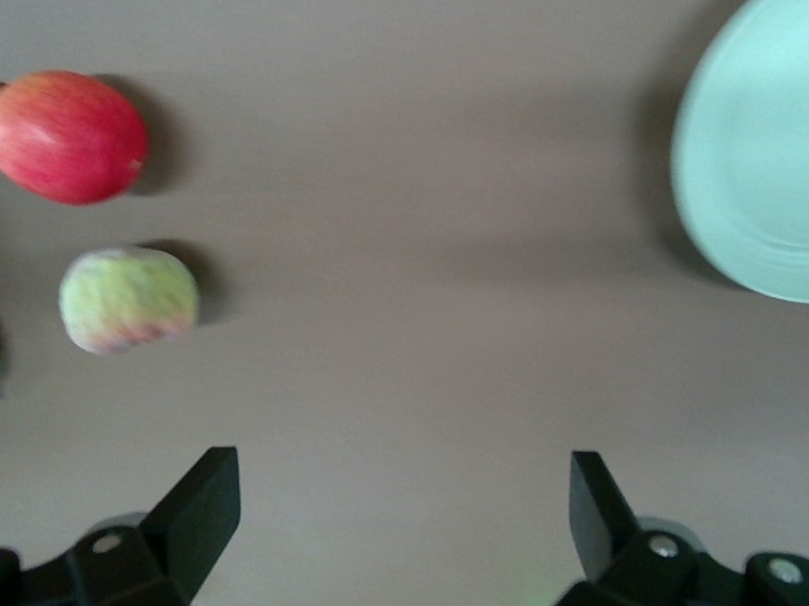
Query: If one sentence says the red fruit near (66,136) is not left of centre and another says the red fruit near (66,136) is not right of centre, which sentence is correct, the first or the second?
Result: The second.
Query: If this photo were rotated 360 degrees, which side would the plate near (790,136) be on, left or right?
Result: Right.
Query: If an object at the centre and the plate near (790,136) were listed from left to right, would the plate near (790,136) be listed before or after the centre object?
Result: After.
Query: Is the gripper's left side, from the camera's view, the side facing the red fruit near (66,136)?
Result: Yes.
